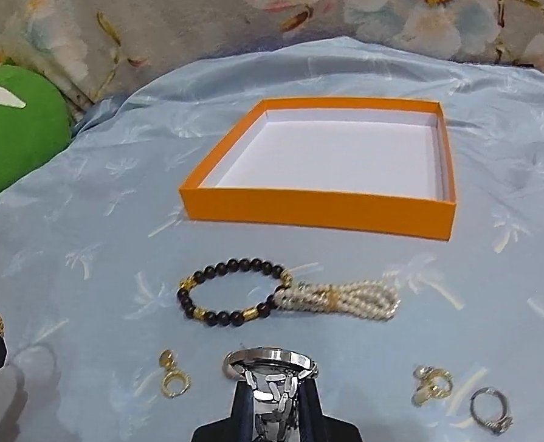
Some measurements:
Query: What's the distance to the spot at pixel (61, 431) from the camera position (centimeters)? Format: JSON
Result: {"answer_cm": 16.1}
Query: is the spot at pixel (501, 27) more distant from the lens than the spot at pixel (333, 374)
Format: JSON
Result: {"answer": true}
Query: Depth of the spot at pixel (510, 373) from the viewer (centimeters)? Format: JSON
Result: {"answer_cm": 15.3}
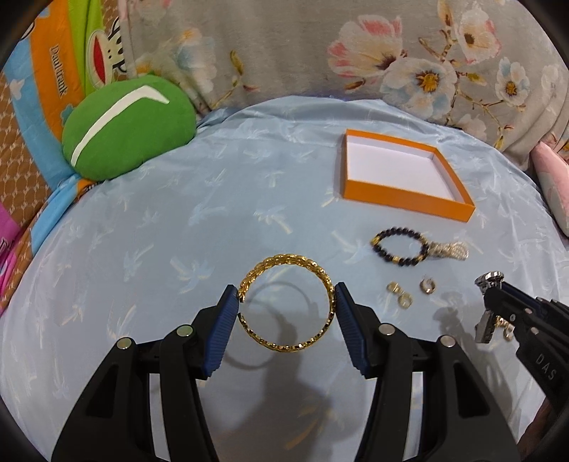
Query: What's the distance to the spot at pixel (135, 262) from the camera position (centimeters)? Format: JSON
Result: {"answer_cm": 20.7}
Query: is the spot at pixel (315, 382) more distant from the lens than the spot at pixel (147, 188)
Format: JSON
Result: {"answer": false}
Query: Depth of the spot at pixel (247, 127) from the viewer (centimeters)? Format: JSON
Result: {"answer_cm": 43.6}
